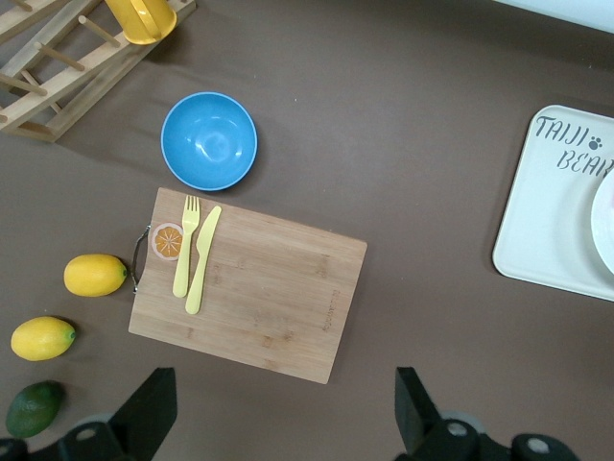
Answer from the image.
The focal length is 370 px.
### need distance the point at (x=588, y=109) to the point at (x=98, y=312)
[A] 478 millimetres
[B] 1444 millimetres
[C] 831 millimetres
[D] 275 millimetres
C

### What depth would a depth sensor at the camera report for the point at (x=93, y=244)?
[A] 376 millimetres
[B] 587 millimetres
B

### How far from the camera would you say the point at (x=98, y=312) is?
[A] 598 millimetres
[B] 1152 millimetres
A

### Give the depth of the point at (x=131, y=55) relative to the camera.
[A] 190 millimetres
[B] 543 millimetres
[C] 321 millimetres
B

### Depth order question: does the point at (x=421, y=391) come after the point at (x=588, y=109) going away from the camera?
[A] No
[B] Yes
A

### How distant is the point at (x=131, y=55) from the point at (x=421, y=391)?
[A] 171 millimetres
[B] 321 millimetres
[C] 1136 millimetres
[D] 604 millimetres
D

